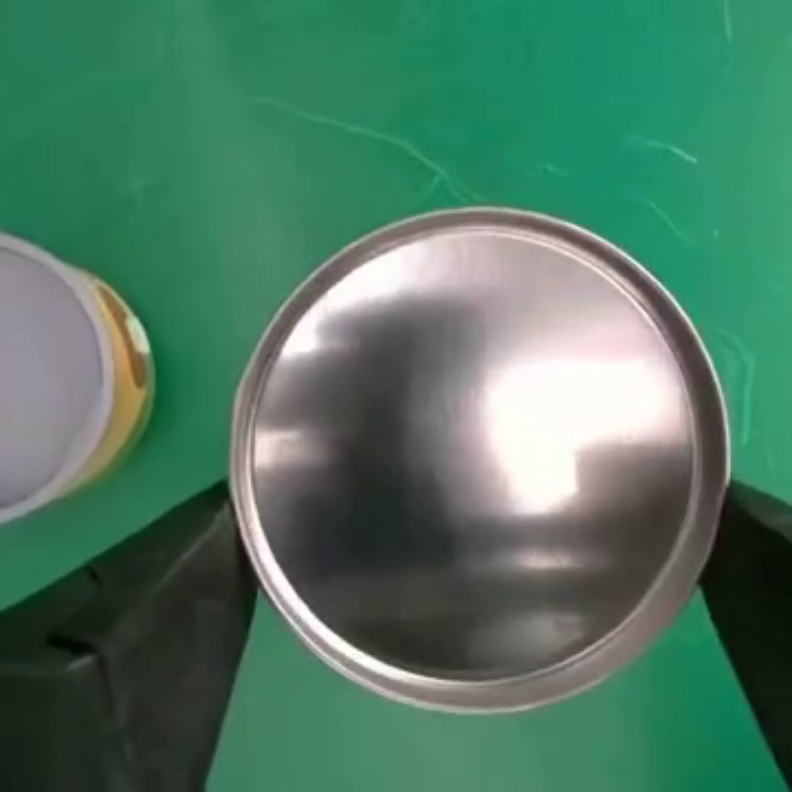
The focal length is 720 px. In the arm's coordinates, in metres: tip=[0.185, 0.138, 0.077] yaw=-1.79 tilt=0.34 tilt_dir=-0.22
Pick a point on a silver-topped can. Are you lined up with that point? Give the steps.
Silver-topped can: pixel (478, 458)
Spot straight below the gripper: (498, 512)
Gap right in the image: about -0.004 m
Gap up in the image: about 0.008 m
Image right, in the arm's axes = (cos(yaw), sin(yaw)) = (cos(-1.79), sin(-1.79)) = (-0.217, -0.976)
Image up, in the arm's axes = (-sin(yaw), cos(yaw)) = (0.976, -0.217)
Move = gap right * image right + gap up * image up = -0.004 * (-0.217, -0.976) + 0.008 * (0.976, -0.217) = (0.009, 0.002) m
New position = tip + move = (0.185, 0.138) + (0.009, 0.002) = (0.194, 0.140) m
Length of the move = sqrt(0.009^2 + 0.002^2) = 0.009 m
Lined up (within 0.02 m)? 0.009 < 0.02, so yes
